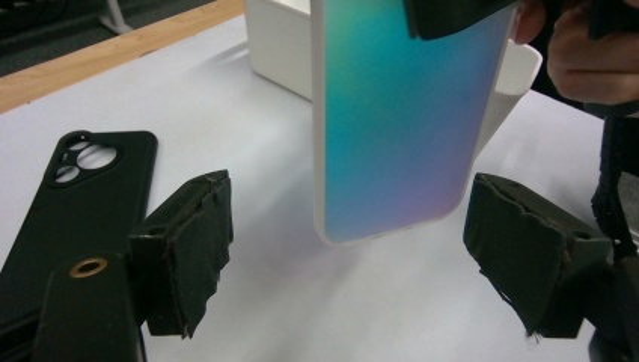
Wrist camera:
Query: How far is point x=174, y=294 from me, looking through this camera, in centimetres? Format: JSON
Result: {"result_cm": 7.0}
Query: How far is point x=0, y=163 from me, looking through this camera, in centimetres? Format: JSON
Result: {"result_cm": 26.4}
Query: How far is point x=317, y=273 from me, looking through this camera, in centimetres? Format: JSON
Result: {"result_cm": 23.2}
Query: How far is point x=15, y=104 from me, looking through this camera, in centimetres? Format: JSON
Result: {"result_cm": 34.0}
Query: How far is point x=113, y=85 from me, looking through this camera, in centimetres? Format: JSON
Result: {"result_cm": 34.4}
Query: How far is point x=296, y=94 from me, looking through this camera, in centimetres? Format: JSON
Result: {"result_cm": 36.5}
